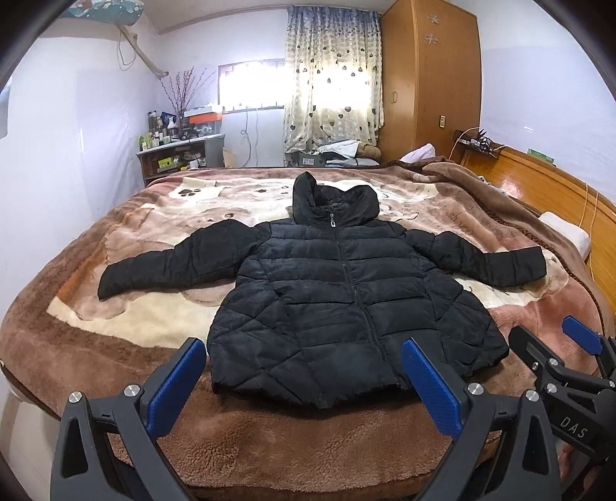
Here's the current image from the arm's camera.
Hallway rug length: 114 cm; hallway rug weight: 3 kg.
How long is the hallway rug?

114 cm

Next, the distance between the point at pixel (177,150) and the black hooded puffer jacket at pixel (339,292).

~2040 mm

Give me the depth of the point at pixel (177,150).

~1691 mm

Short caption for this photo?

Puffer jacket laid out on a bed

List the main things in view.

Jacket, bed, blanket, curtain, wooden cabinet, gripper jaws

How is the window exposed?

Bright and overexposed

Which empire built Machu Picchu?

The Inca Empire built Machu Picchu.

